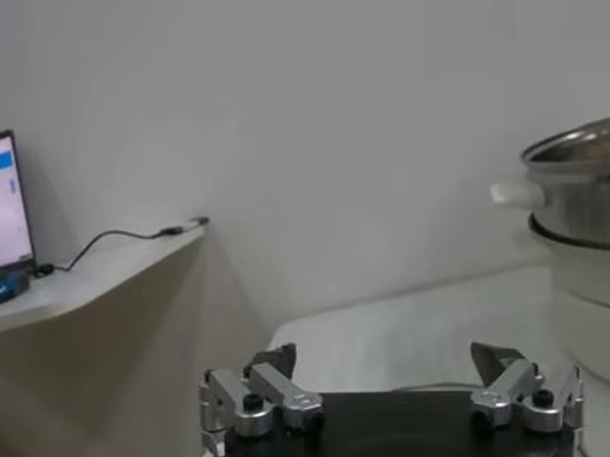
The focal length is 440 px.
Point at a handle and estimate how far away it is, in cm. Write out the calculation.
Pixel: (518, 194)
Endpoints: (492, 195), (544, 195)
Span in the image = 544 − 492 = 52 px
Real span ≈ 4.8 cm
Depth = focal length × real span / span in the image = 440 × 4.8 / 52 = 40.6 cm
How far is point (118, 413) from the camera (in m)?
0.914
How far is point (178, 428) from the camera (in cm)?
91.0
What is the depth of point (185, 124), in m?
0.733
